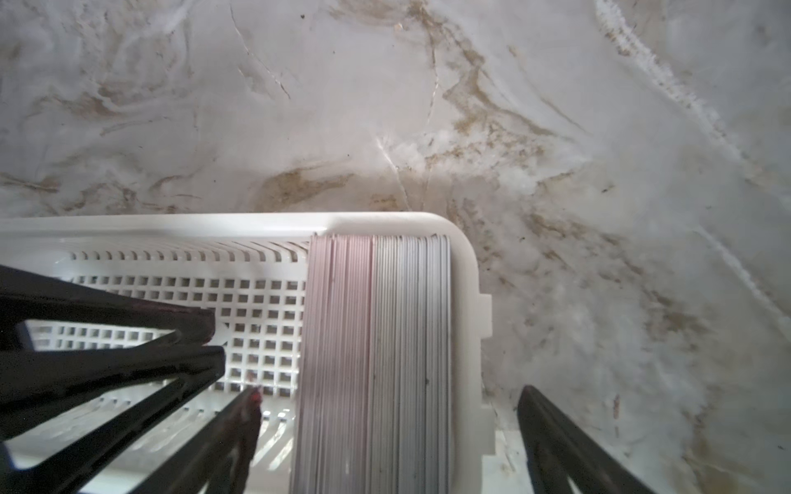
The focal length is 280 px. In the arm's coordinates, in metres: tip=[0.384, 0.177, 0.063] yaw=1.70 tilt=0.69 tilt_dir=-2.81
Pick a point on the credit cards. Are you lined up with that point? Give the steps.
Credit cards: pixel (371, 342)
Where the gripper would land, going straight down: (391, 403)
Error right in the picture ≈ -0.004 m
Error up in the picture ≈ 0.021 m
Picture right, in the arm's axes = (cos(yaw), sin(yaw)) = (cos(1.70), sin(1.70)) = (-0.129, 0.992)
Picture up, in the arm's axes = (-sin(yaw), cos(yaw)) = (-0.992, -0.129)
Move = error right × picture right + error up × picture up = -0.004 × (-0.129, 0.992) + 0.021 × (-0.992, -0.129) = (-0.020, -0.007) m
Target = tip + move = (0.384, 0.177) + (-0.020, -0.007) = (0.364, 0.170) m
Distance to move = √((-0.020)² + (-0.007)²) = 0.021 m
Lined up (within 0.02 m)? 0.021 ≥ 0.02, so no
